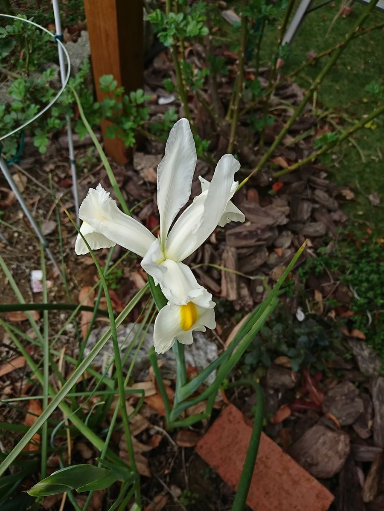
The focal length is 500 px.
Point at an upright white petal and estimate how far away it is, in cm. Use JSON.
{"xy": [176, 174], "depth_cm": 26.5}
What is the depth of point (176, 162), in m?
0.26
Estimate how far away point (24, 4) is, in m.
0.35
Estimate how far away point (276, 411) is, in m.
0.44
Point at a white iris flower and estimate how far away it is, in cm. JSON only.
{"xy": [173, 239], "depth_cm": 27.4}
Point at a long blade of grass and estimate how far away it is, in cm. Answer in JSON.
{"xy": [100, 155], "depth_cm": 30.8}
